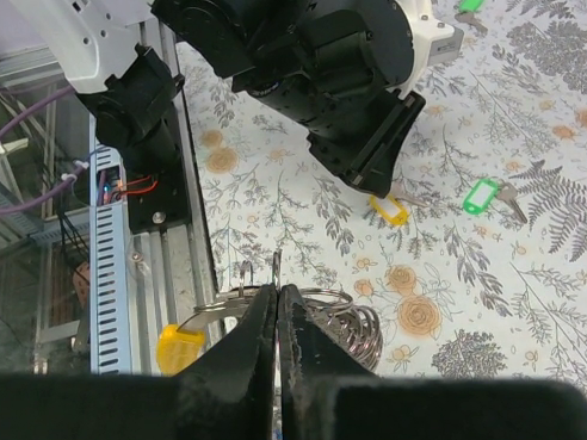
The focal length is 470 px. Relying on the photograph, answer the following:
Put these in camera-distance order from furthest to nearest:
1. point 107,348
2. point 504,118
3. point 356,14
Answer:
point 504,118
point 107,348
point 356,14

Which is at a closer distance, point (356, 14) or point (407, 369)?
point (356, 14)

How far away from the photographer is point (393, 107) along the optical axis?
397 mm

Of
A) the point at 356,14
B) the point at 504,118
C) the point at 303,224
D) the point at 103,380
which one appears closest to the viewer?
the point at 103,380

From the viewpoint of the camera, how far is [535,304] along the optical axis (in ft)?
1.428

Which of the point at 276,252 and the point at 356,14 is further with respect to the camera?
the point at 276,252

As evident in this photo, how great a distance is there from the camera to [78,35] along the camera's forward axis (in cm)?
40.0

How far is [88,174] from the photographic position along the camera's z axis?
579mm

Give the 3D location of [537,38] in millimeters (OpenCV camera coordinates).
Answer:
(325, -241, 632)

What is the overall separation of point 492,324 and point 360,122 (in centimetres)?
22.1

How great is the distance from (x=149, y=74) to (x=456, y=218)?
345mm

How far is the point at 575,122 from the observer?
0.549m

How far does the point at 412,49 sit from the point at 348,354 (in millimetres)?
279

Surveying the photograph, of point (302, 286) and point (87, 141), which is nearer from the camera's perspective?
point (302, 286)

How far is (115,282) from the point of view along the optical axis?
19.25 inches

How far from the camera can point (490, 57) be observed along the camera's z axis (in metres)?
0.621

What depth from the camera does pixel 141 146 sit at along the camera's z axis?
509 millimetres

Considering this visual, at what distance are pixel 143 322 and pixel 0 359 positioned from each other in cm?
15.4

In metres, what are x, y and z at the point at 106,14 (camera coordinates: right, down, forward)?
(-0.170, -0.187, 0.423)

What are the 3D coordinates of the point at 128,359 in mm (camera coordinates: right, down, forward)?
(-159, 134, 440)

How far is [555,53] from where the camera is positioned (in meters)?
0.615

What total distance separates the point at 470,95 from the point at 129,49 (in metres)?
0.402

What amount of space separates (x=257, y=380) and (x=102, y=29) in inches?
16.76
